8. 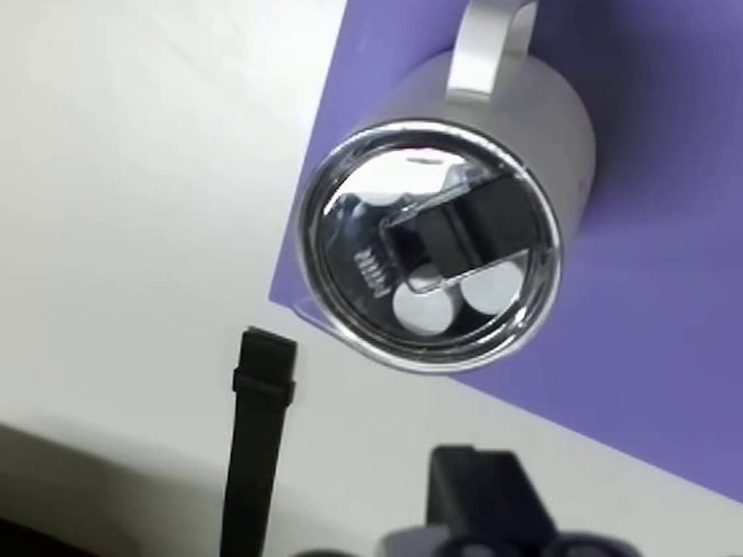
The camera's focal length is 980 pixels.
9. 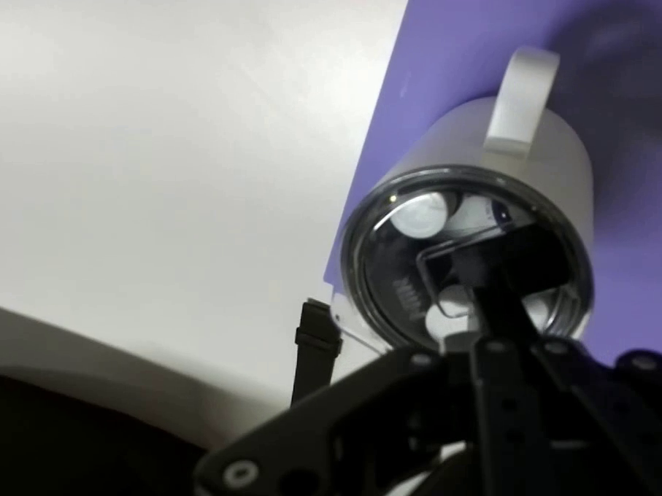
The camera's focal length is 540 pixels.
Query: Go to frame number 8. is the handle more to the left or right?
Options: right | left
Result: right
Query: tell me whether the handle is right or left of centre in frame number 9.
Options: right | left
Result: right
